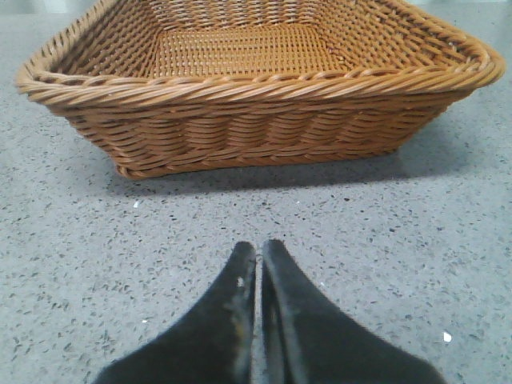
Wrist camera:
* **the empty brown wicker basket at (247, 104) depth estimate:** 0.186 metres
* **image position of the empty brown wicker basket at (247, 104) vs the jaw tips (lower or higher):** higher
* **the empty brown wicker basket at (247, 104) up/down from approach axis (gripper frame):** up 0.038 metres
